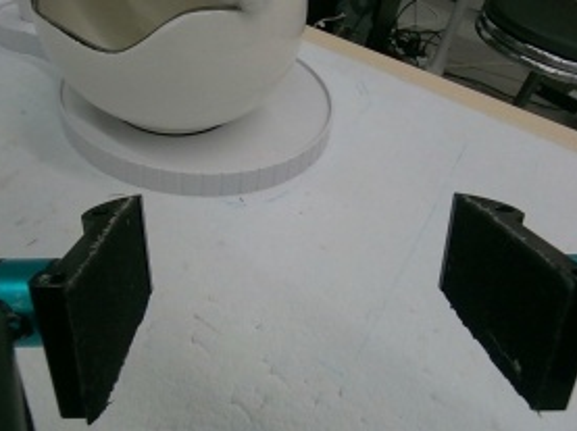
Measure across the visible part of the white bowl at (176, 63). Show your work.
True span: about 10.8 cm
Edges: (59, 66), (290, 66)
Span in pixels = 290 - 59 = 231 px
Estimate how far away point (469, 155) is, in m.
0.29
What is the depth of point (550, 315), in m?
0.08
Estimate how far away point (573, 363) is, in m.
0.08
